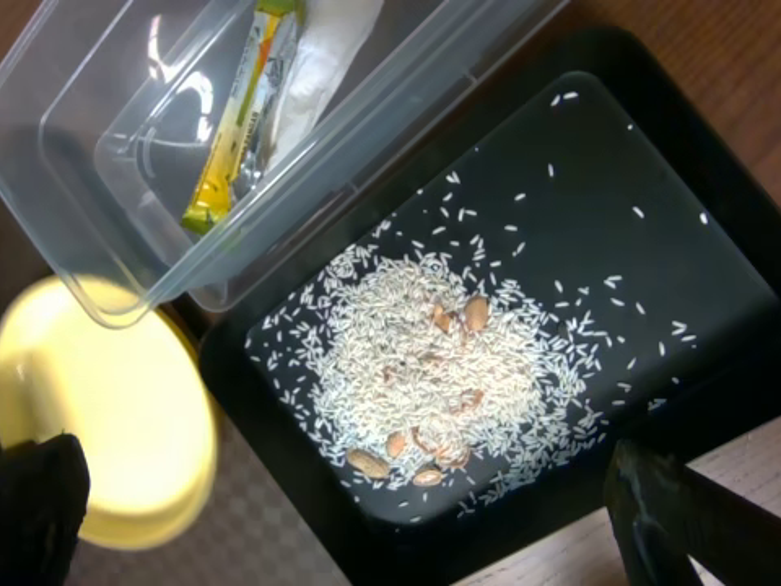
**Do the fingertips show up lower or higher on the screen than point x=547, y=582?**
The fingertips are higher in the image.

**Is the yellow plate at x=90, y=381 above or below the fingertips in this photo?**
The yellow plate at x=90, y=381 appears above the fingertips in the photo.

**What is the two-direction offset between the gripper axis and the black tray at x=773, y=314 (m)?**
The alignment correction needed for the black tray at x=773, y=314 in the end effector's frame is 0.205 meters right and 0.042 meters down.

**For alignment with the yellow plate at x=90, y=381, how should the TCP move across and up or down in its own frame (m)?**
Move the gripper 0.177 meters left and 0.140 meters down.

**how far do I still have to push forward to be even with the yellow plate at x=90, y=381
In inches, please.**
Close to 9.3 inches.

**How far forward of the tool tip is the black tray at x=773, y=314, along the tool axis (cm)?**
The black tray at x=773, y=314: 15.0 centimeters.

